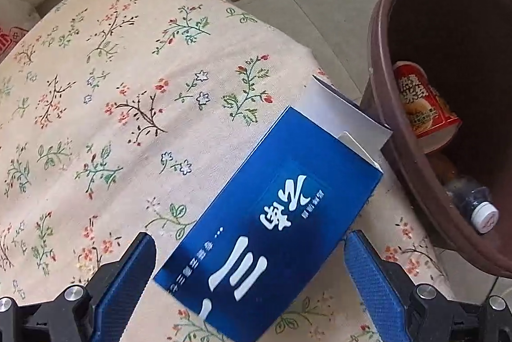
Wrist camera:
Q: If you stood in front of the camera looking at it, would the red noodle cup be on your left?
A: yes
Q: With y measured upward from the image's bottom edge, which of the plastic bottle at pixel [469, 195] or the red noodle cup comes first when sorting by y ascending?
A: the plastic bottle
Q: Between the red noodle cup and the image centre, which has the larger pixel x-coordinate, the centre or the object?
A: the object
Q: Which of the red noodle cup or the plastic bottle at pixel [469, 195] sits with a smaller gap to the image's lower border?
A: the plastic bottle
